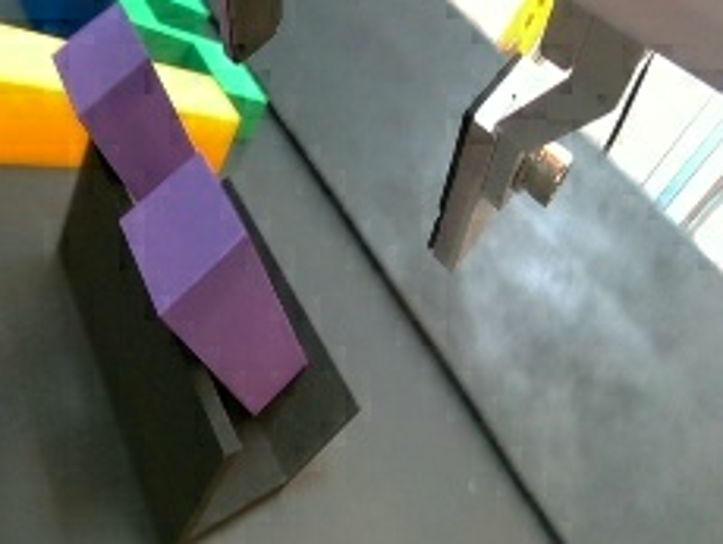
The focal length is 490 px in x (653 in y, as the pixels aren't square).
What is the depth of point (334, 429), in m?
0.21
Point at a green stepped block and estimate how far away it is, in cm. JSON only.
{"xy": [168, 11], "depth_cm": 41.1}
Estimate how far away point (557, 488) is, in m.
0.31
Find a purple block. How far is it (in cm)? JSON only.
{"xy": [202, 272], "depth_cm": 13.9}
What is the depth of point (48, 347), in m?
0.19
